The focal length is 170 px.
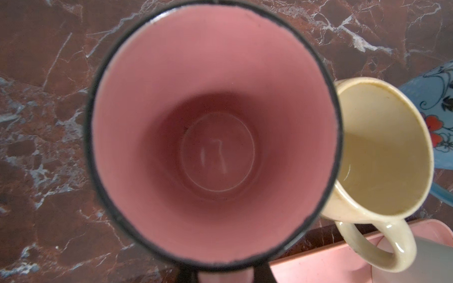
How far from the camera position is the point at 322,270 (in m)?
0.171

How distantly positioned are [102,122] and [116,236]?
13.8cm

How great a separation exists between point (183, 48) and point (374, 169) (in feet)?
0.533

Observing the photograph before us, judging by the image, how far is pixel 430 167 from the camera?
10.6 cm

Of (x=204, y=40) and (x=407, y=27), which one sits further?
(x=407, y=27)

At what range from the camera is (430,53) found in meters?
0.244

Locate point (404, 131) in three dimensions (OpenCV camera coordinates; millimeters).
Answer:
(128, -7, 118)

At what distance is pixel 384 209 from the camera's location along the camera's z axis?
0.348 ft

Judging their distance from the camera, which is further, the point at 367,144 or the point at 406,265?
the point at 367,144

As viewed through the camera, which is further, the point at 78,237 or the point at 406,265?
the point at 78,237

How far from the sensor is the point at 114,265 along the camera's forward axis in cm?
14.9

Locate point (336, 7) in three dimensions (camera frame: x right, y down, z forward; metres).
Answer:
(0.154, -0.176, 0.229)

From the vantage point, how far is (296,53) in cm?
6.3

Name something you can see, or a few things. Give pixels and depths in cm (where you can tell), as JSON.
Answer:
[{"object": "pink mug", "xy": [217, 113]}, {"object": "cream mug", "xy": [381, 150], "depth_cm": 13.0}]

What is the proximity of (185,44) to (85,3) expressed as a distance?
19.6 centimetres

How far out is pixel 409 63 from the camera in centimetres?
23.4

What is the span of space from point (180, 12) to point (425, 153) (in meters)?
0.165

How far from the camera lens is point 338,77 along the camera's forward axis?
212 mm
